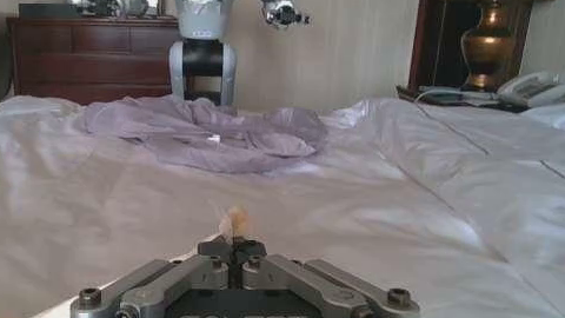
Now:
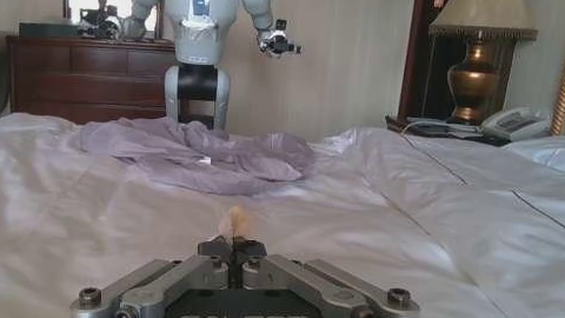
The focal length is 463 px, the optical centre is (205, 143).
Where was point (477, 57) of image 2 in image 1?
[492, 21]
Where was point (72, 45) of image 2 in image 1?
[73, 24]
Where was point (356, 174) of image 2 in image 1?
[370, 147]
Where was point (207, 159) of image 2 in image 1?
[216, 137]
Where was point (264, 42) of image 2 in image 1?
[270, 14]
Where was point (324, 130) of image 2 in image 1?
[334, 101]
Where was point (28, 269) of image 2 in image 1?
[33, 259]
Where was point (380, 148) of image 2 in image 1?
[395, 120]
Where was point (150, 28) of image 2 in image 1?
[152, 4]
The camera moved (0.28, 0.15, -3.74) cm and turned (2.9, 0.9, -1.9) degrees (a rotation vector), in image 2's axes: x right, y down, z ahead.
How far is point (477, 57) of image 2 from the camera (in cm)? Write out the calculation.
Match in image 1: (492, 21)
Lens distortion: small
Corrected for the turn = (492, 21) rotated by (-2.9, -0.9, 1.9) degrees = (482, 56)
Shift in x = 482 - 477 = 5 px, too small to triangulate
Estimated depth ≈ 208.4 cm
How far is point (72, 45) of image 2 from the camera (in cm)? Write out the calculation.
Match in image 1: (73, 24)
Lens distortion: small
Corrected for the turn = (73, 24) rotated by (-2.9, -0.9, 1.9) degrees = (70, 44)
Shift in x = 70 - 72 = -2 px, too small to triangulate
Estimated depth ≈ 289.1 cm
